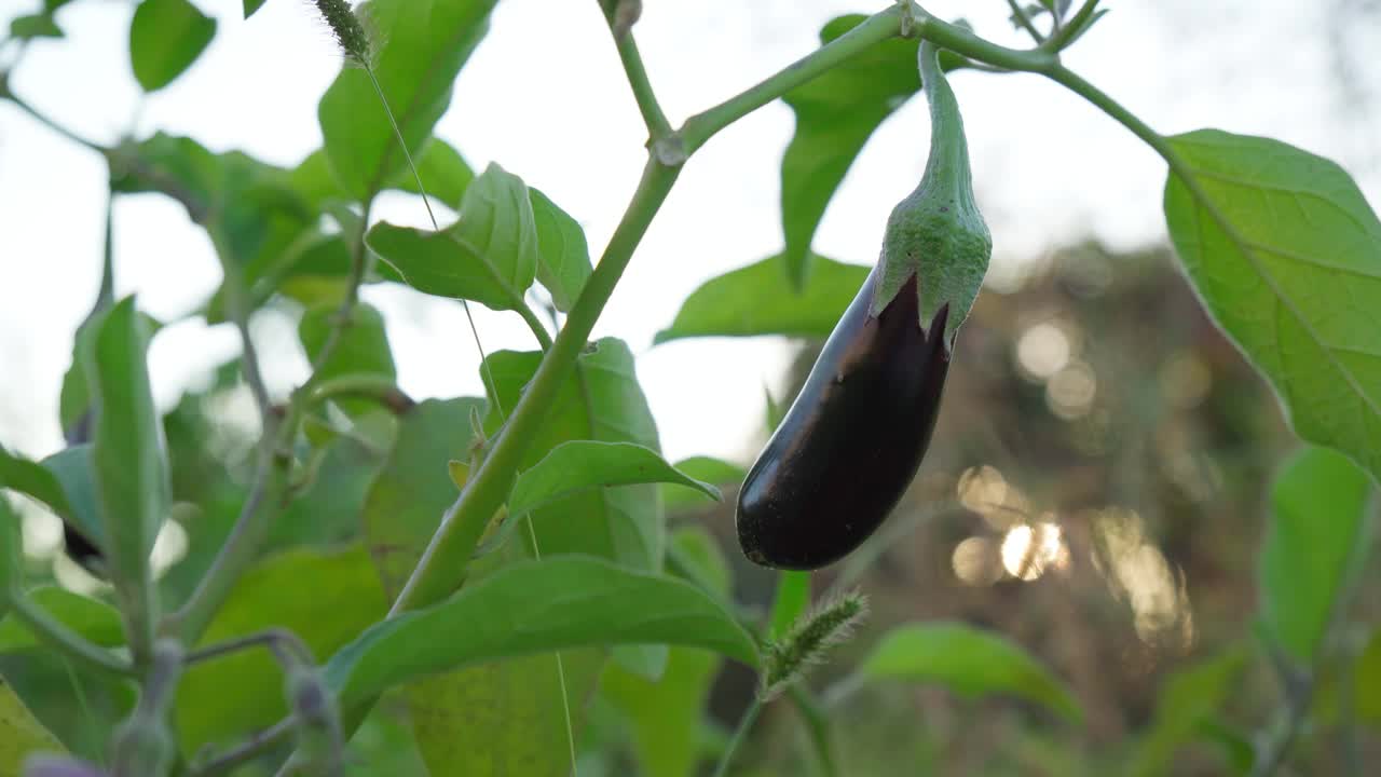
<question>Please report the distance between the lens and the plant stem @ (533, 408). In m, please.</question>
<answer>It's roughly 0.439 meters from the lens.</answer>
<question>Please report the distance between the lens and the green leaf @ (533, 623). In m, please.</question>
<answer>It's roughly 0.413 meters from the lens.</answer>
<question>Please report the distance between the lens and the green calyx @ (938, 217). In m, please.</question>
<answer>It's roughly 0.468 meters from the lens.</answer>
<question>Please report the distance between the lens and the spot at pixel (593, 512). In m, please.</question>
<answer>It's roughly 0.545 meters from the lens.</answer>
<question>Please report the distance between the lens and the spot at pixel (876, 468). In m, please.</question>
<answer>It's roughly 0.456 meters from the lens.</answer>
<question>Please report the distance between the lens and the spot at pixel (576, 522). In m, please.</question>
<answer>It's roughly 0.546 meters from the lens.</answer>
